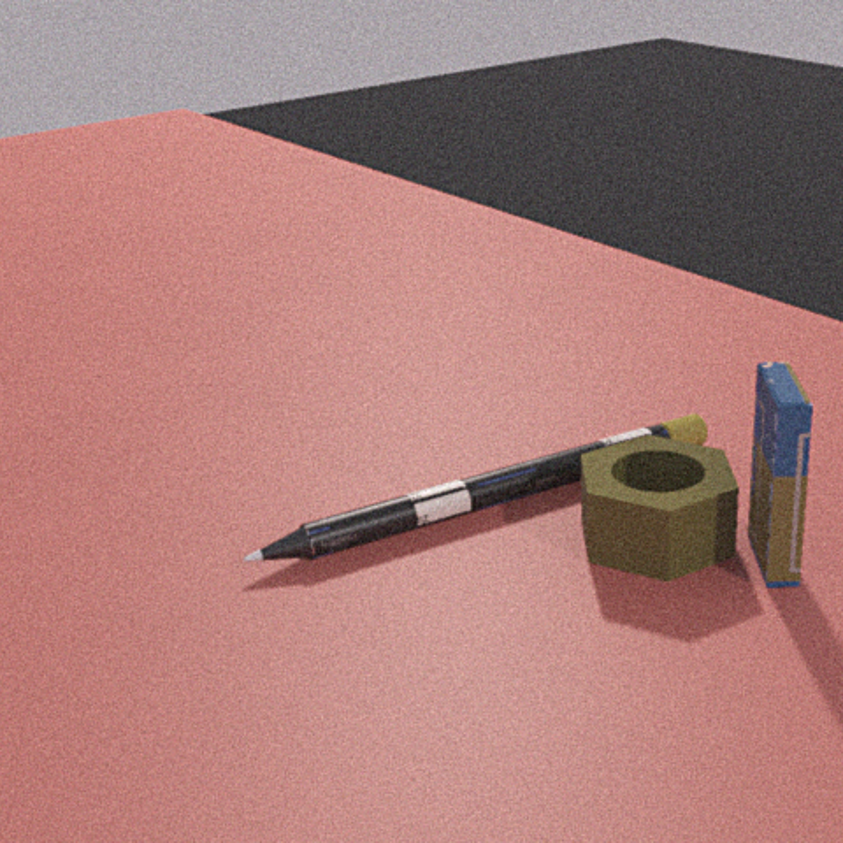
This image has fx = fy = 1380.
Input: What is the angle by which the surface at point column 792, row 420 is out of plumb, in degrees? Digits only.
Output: 0
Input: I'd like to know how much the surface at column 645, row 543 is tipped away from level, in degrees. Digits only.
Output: 90
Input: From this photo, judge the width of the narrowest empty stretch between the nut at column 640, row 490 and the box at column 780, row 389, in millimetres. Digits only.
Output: 5
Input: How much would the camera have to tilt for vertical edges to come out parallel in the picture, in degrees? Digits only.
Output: 24
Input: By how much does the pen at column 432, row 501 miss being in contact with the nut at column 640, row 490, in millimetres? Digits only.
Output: 17
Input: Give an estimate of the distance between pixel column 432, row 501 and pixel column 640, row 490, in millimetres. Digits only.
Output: 59
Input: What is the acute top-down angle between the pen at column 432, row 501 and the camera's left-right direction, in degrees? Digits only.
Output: 27
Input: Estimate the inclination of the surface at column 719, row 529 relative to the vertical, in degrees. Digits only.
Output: 0
